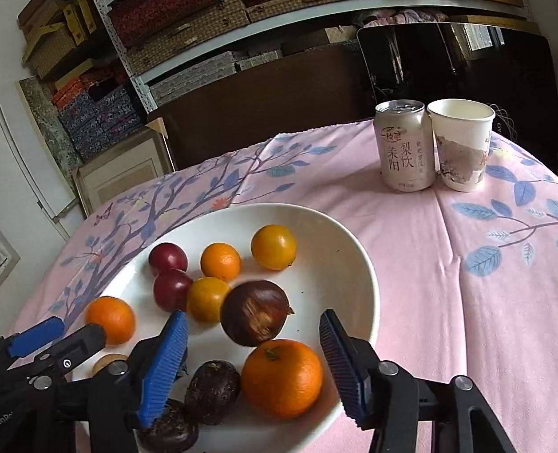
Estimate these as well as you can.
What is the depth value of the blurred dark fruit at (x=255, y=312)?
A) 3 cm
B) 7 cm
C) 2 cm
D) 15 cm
D

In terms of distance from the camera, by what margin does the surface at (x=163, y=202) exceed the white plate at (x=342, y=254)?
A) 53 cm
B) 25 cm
B

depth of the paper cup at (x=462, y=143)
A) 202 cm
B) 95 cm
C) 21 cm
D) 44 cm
C

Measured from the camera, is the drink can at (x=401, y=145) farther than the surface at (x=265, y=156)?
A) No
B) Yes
A

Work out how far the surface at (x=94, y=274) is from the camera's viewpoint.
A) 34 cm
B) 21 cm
A

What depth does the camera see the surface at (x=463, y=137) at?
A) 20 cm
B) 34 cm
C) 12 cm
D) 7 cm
A

